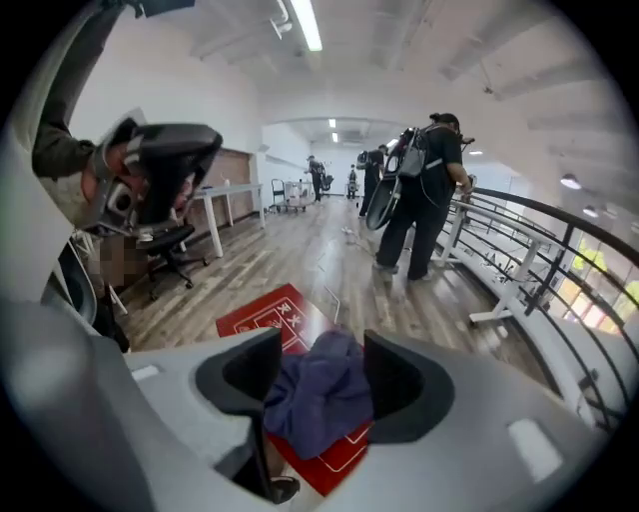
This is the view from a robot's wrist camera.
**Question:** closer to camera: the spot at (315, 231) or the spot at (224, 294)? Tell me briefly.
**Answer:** Going with the spot at (224, 294).

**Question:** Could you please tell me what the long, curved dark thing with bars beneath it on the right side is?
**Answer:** It is a railing.

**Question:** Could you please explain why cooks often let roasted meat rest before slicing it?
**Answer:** Resting helps the meat hold on to its juices, so less liquid runs out when it is cut.

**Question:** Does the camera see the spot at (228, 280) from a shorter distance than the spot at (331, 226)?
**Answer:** Yes

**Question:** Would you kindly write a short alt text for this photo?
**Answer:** A wide-angle view from a gripper shows people wearing dark clothes and carrying gear in a bright room with a wood-look floor.

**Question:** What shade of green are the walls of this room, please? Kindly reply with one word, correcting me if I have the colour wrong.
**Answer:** White

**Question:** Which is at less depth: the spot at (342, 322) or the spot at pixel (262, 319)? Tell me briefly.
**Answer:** The spot at pixel (262, 319) is the nearer one.

